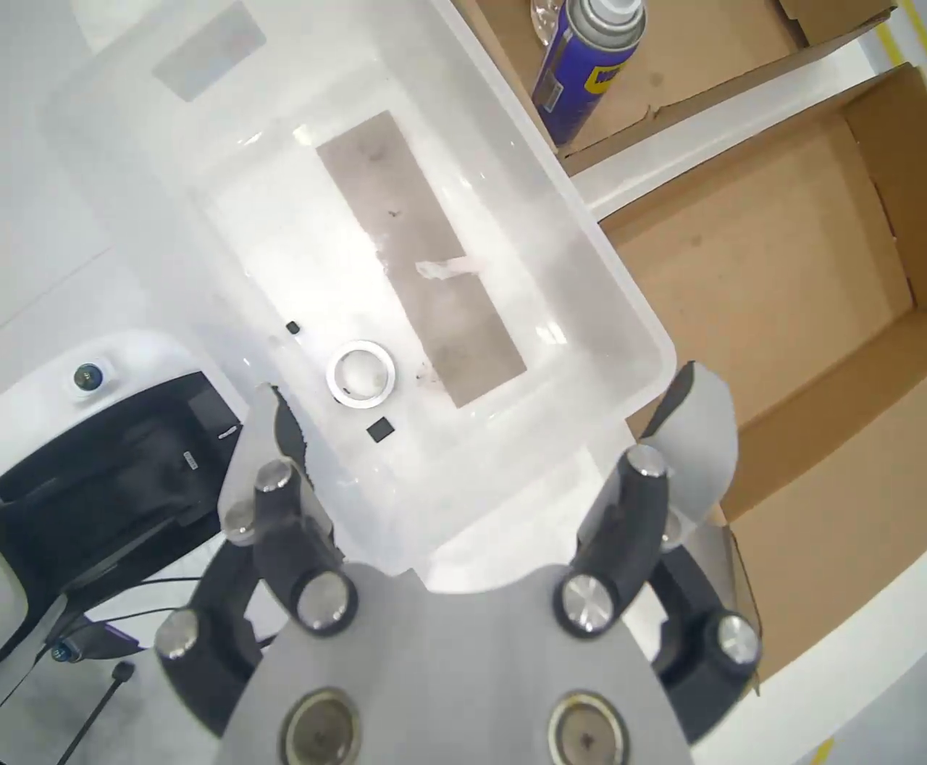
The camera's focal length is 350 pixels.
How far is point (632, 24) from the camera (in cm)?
15.4
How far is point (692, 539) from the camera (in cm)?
29.1
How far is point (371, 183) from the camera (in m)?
0.25
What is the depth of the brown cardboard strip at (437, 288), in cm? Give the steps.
True size ≈ 21.4 cm
Edges: (352, 129), (492, 389)
Apparent size = √((492 − 352)² + (389 − 129)²) = 295 px
Distance from the camera = focal length × true size ÷ apparent size = 350 × 21.4 ÷ 295 = 25.4 cm
